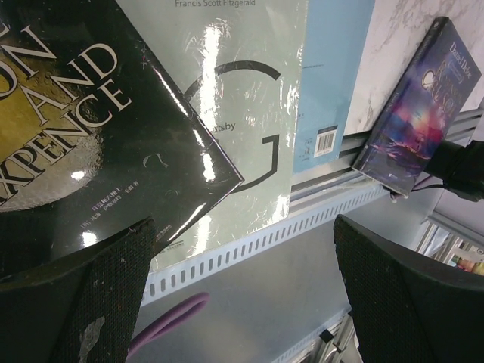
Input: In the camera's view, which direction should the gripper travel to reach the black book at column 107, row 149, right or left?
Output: left
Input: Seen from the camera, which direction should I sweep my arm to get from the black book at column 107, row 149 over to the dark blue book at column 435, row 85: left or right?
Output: right
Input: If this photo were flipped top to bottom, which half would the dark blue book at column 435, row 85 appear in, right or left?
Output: right
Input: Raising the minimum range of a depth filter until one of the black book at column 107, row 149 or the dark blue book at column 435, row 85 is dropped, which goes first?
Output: the black book
